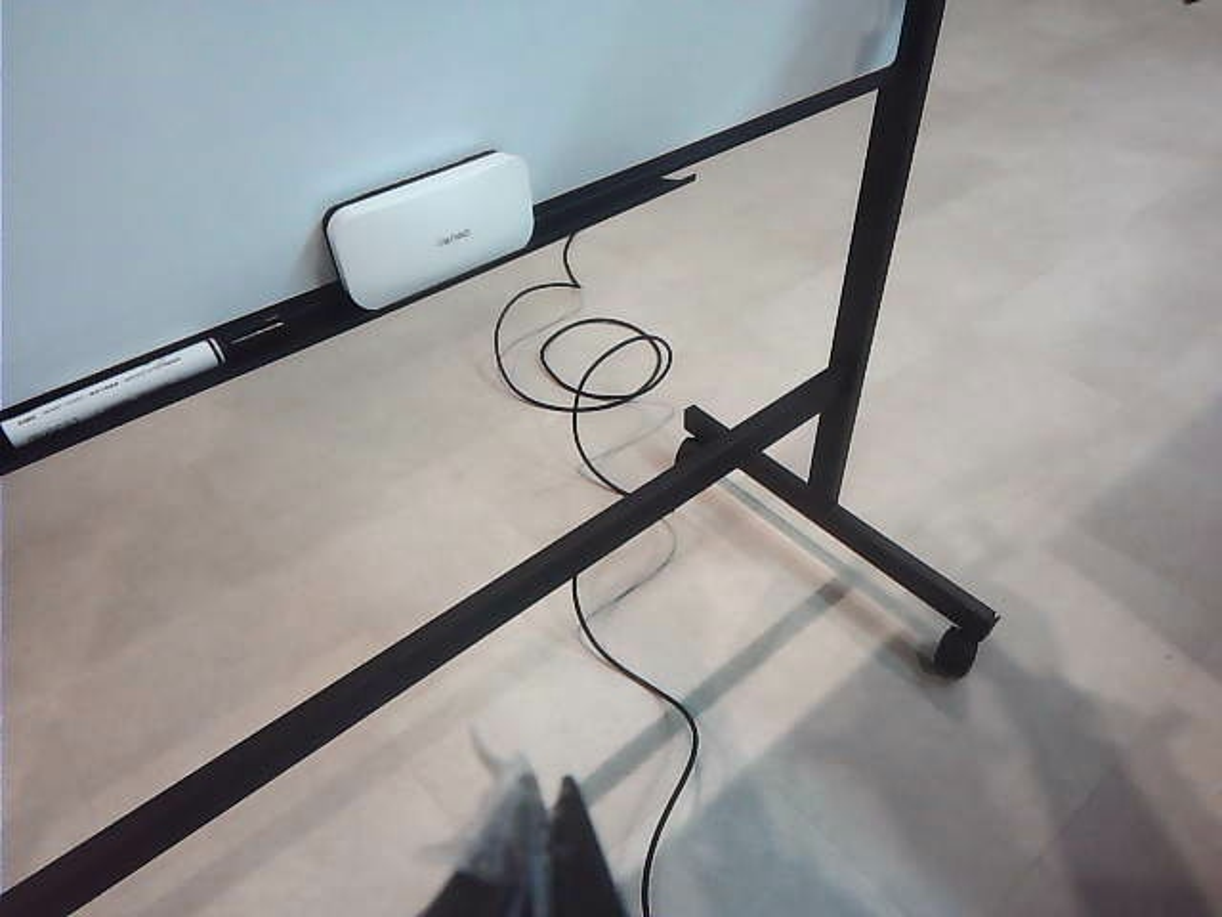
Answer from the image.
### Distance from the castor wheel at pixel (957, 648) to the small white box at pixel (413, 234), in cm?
84.8

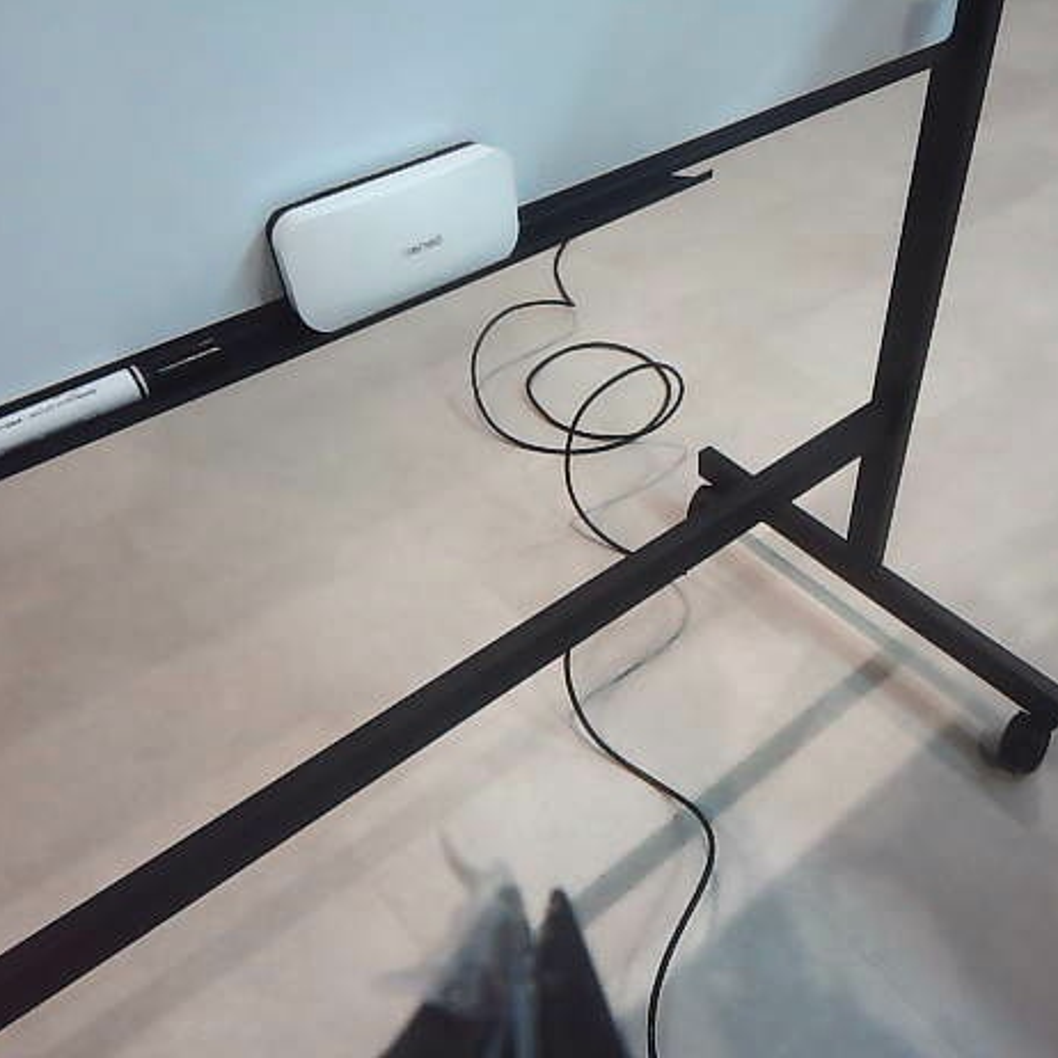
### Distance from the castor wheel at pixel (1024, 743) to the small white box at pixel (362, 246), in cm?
85.6

